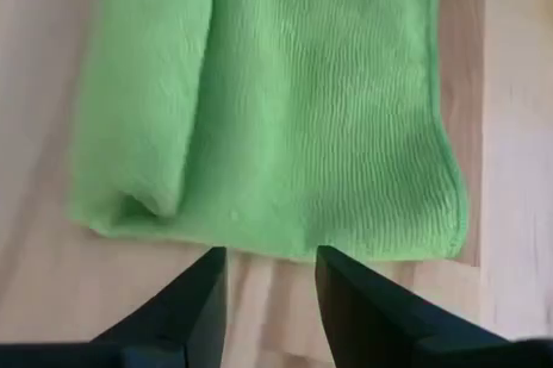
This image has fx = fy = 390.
(1) How far are you from the lime green towel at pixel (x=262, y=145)? Measure from the fingertips. Measure in cm. A rough figure will do. Digits only.
Solution: 6
